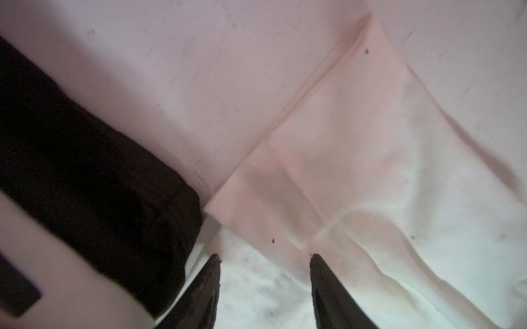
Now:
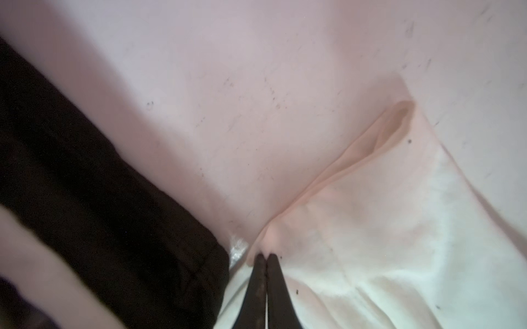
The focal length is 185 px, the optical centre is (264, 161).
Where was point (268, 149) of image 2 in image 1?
[229, 77]
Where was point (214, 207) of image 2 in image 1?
[178, 147]
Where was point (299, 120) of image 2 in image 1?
[258, 40]
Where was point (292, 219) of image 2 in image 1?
[262, 153]
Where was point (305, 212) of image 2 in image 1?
[275, 144]
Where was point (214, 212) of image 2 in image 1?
[179, 153]
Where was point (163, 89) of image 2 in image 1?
[102, 12]
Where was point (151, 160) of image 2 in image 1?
[102, 98]
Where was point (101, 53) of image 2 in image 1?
out of view
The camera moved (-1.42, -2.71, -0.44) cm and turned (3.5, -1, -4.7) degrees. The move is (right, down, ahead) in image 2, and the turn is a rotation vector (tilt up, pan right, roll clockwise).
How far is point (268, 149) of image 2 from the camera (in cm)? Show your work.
Same point in image 1: (229, 77)
Lens distortion: small, but non-square pixels can throw off triangulation
Depth ≈ 9.3 cm
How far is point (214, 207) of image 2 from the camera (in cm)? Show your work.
Same point in image 1: (178, 147)
Lens distortion: small
Without the rotation = (178, 147) rotated by (-3.5, 1, 4.7) degrees = (183, 152)
Shift in y = 152 - 207 = -55 px
Pixels from centre = 152 - 161 = -9 px
Depth = (focal length × move down - pixels from centre × move ahead) / shift = (185 × (-2.71) - (-9) × (-0.44)) / (-55) = (-501.35 - 3.96) / (-55) = -505.31 / (-55) = 9.2 cm
